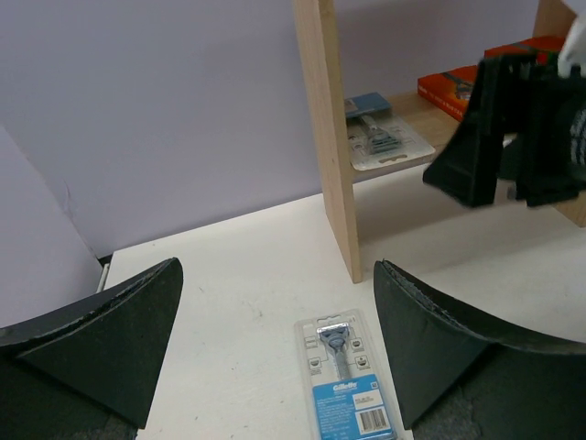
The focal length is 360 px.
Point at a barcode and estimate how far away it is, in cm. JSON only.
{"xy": [373, 421], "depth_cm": 39.7}
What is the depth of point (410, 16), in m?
0.616
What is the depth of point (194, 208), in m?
0.758
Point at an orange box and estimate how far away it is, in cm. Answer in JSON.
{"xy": [449, 89], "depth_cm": 52.8}
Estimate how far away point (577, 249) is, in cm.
54.8
